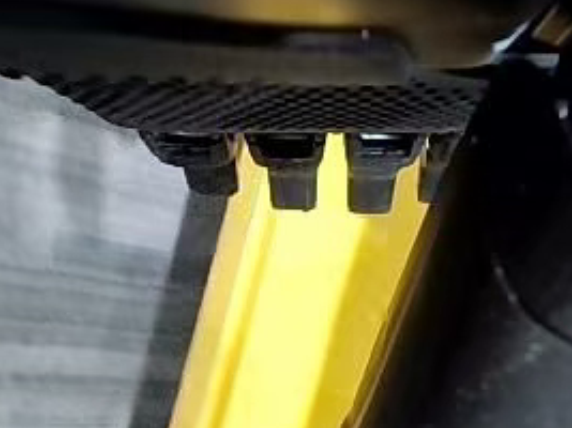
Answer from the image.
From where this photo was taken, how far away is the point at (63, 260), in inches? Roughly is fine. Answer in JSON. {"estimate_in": 25}
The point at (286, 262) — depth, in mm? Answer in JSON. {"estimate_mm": 503}
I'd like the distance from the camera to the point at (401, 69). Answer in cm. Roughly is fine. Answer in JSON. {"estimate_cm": 7}
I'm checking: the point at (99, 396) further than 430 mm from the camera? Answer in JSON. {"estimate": true}
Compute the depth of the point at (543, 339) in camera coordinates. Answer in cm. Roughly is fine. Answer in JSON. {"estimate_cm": 6}
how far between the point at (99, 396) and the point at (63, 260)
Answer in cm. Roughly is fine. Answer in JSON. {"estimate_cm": 15}
